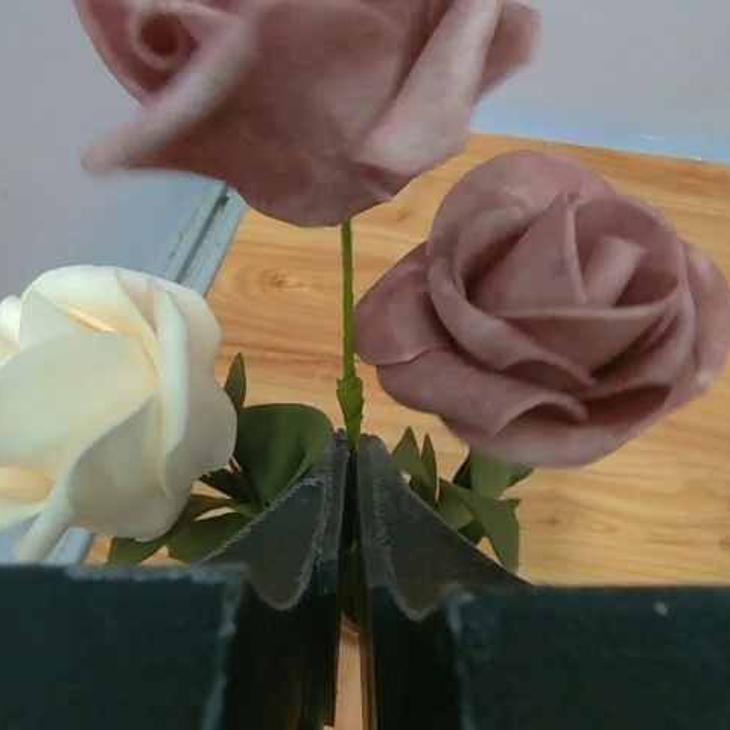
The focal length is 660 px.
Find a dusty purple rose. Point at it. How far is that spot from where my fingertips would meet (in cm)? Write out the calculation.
Where the fingertips would meet: pixel (354, 448), depth: about 14.9 cm
Dusty purple rose: pixel (548, 320), depth: about 9.1 cm
Forward = object depth - fingertip depth = 9.1 - 14.9 = -5.8 cm
Right of the fingertips: about 2.7 cm
Down from the fingertips: about -2.4 cm
Distance = sqrt(forward^2 + right^2 + down^2) = sqrt((-5.8)^2 + 2.7^2 + (-2.4)^2) = 6.8 cm
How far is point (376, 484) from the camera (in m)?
0.110
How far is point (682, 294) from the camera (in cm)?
8.9
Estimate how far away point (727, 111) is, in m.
0.394
